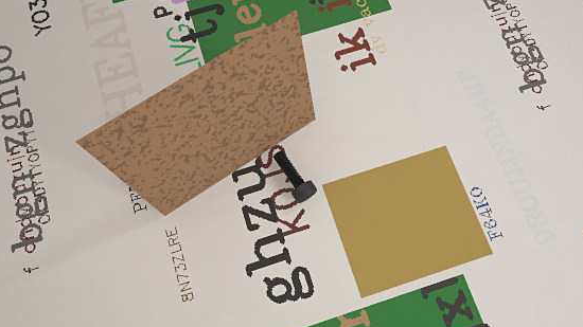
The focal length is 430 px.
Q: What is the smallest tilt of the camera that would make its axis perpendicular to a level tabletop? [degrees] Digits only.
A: 18
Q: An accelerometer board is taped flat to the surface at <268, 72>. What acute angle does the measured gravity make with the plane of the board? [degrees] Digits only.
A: 11
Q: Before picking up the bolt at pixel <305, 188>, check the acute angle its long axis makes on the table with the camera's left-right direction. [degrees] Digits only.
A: 57
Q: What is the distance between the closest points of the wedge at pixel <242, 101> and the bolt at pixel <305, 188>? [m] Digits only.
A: 0.009
